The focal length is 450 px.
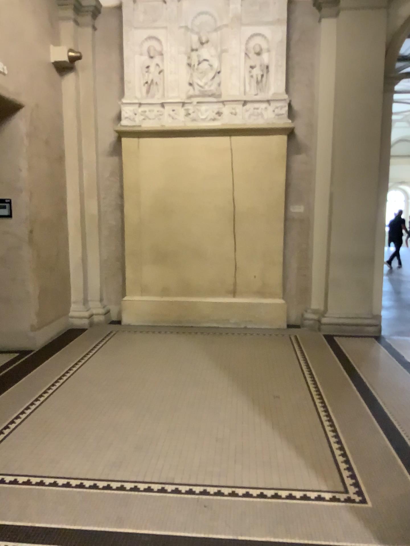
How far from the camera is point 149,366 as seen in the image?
14.8 ft

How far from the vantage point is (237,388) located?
398cm

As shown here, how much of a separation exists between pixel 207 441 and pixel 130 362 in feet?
5.72

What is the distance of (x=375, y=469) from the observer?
108 inches

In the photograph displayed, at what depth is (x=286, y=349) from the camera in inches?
197

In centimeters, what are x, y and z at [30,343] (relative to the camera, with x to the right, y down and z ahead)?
(-193, 85, 497)

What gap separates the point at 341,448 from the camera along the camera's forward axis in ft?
9.72

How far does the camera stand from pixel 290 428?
323 centimetres

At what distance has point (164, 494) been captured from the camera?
2510 mm

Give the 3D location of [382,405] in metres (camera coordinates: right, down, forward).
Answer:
(1.44, 1.12, 3.62)

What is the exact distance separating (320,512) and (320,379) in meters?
1.85

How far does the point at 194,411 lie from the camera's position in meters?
3.52

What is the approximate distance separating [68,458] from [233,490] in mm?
1071

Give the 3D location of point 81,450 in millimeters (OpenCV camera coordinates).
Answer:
(-808, 1203, 2949)

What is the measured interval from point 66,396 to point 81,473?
117 cm

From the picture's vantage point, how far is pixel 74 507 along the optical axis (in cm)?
239
